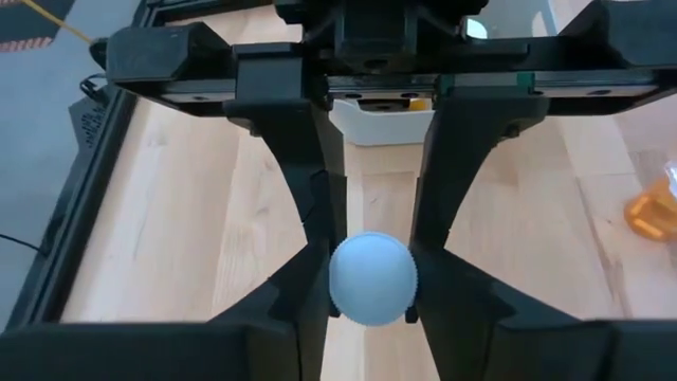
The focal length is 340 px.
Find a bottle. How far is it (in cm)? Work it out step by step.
Location: (372, 277)
Endpoints: (373, 232), (373, 325)
Apparent size = 325 - 232 = 93 px
Physical size ≈ 2.6 cm
Depth = focal length × physical size / apparent size = 340 × 2.6 / 93 = 9.5 cm
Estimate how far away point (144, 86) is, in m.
0.11
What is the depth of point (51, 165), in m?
1.65
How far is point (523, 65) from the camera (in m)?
0.10
